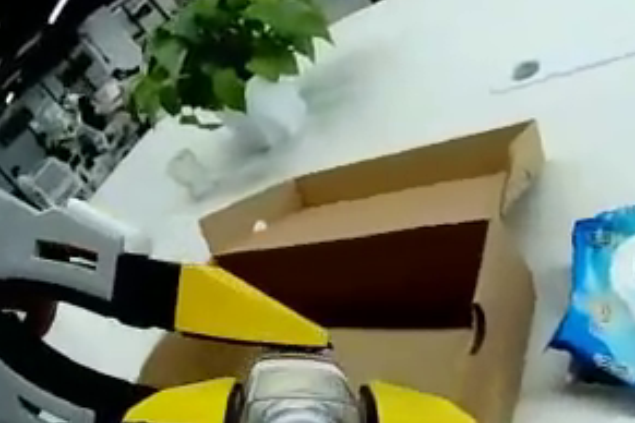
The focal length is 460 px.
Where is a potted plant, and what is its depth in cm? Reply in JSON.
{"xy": [223, 59], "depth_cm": 70.4}
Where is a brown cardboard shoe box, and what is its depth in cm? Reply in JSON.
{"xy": [393, 249], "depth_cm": 31.3}
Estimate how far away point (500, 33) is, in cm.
61.4
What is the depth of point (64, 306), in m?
0.931
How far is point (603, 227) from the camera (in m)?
0.249
